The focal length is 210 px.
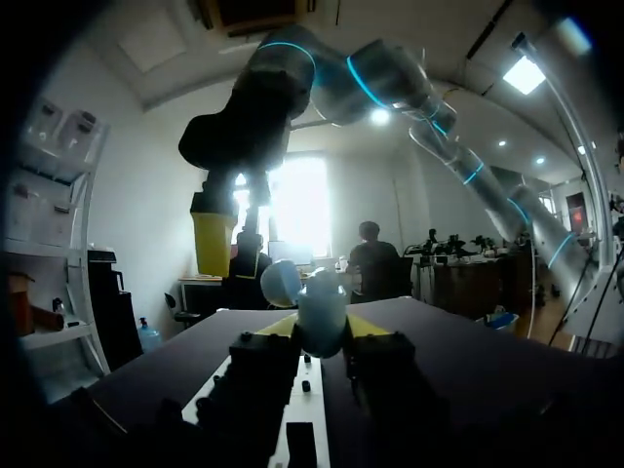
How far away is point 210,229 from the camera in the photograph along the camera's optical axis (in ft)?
0.364

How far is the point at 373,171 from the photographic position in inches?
116.35

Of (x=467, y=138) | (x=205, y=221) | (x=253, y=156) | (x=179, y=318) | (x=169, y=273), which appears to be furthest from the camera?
(x=467, y=138)

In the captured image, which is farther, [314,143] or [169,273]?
[314,143]

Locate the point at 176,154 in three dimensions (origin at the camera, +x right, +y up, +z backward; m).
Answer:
(-1.808, 1.052, -1.946)

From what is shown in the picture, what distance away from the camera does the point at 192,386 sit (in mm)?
185

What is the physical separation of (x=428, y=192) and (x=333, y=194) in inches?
56.72

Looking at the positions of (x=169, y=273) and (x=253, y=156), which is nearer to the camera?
(x=253, y=156)

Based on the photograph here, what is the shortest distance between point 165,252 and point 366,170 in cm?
292.3

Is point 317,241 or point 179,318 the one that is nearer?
point 179,318

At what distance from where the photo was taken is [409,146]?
2.838 meters

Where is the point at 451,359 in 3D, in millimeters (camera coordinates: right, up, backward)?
(195, -180, -220)

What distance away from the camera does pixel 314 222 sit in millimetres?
2807

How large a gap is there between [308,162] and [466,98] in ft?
7.915

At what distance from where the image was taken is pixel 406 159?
2926 mm

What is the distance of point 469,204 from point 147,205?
4.121m

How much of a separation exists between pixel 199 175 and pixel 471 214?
4.088 metres

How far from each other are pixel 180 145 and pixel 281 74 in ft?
0.415

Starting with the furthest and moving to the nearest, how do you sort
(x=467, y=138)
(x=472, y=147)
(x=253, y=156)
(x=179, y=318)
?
(x=472, y=147)
(x=467, y=138)
(x=179, y=318)
(x=253, y=156)

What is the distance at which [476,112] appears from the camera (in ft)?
5.769

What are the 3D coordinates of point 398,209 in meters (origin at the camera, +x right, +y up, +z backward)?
(1.183, 0.449, -2.978)

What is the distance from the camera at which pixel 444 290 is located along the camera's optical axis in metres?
1.739

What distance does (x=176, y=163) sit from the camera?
6.483ft
